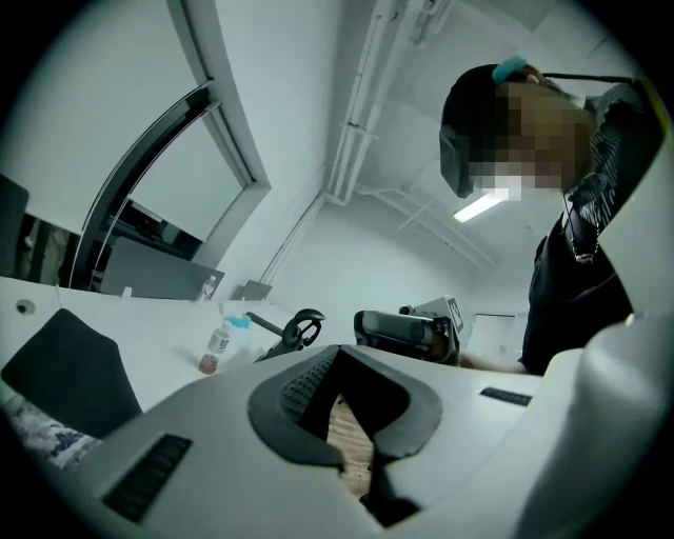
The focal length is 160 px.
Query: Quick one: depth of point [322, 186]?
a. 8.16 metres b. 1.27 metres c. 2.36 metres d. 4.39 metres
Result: c
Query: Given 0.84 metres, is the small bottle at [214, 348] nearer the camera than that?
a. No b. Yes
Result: b
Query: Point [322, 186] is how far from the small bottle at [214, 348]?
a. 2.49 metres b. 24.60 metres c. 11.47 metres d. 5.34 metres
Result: a
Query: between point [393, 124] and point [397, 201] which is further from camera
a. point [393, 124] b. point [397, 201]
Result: b
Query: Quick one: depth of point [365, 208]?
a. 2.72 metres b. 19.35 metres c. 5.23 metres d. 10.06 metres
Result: a
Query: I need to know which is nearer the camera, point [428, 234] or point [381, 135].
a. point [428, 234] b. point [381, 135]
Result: b
